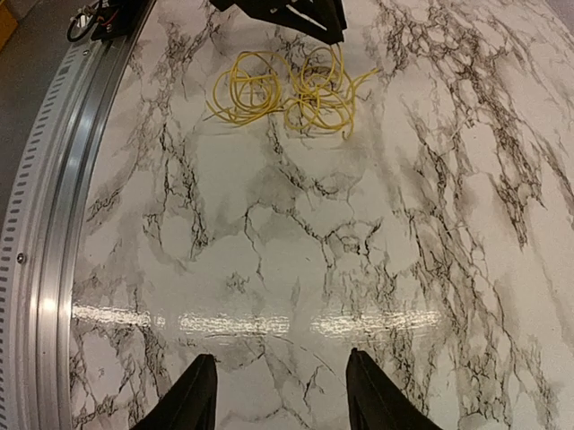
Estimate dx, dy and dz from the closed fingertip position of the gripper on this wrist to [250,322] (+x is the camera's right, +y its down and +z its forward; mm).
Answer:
(-21, 24, 110)

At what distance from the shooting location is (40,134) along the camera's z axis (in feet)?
0.928

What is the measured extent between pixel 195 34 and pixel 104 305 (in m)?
0.301

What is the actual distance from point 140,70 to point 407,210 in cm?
30.6

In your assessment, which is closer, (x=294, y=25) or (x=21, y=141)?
(x=294, y=25)

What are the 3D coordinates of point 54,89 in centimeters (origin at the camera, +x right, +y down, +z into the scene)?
(-29.6, -16.2, 30.9)

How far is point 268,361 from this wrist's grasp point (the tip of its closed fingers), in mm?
112

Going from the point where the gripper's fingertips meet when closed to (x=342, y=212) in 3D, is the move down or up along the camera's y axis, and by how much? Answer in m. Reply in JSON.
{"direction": "up", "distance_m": 0.052}

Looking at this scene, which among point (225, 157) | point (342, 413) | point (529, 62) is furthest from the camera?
point (529, 62)

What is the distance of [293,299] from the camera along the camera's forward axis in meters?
0.207

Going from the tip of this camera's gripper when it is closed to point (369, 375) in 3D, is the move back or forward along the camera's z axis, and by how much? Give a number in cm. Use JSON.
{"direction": "back", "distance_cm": 1.8}

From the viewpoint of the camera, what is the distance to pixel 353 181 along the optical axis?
0.234m

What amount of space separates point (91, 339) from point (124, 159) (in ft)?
0.524

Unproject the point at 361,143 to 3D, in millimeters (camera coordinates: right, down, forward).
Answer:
(68, -57, 245)

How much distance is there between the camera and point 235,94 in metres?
0.271

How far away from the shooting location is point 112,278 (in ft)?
0.718

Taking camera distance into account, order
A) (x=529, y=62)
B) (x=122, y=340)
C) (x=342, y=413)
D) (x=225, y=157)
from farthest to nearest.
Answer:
(x=529, y=62) → (x=225, y=157) → (x=122, y=340) → (x=342, y=413)

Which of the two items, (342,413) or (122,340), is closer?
(342,413)

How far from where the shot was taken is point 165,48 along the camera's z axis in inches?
12.01

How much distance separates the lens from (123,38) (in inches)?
12.83

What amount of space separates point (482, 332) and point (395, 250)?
9.7 cm

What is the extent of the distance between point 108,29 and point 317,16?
0.291 meters

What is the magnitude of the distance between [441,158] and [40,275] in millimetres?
376

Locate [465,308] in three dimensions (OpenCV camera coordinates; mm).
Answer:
(138, 72, 195)

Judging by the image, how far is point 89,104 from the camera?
0.947ft

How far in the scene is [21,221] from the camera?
0.246 metres

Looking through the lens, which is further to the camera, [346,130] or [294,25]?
[346,130]
